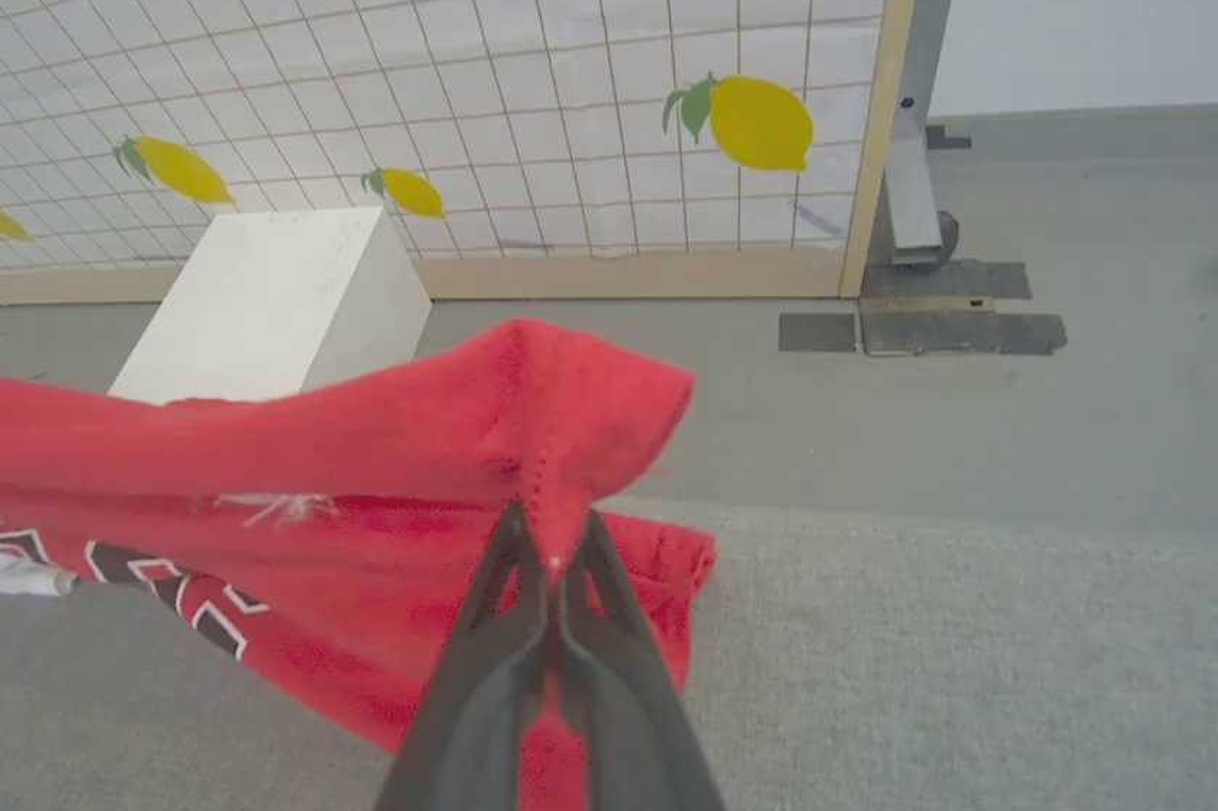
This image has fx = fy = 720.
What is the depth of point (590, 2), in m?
0.541
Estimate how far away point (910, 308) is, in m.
0.696
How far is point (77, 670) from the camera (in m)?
0.267
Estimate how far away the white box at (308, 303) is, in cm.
77.5
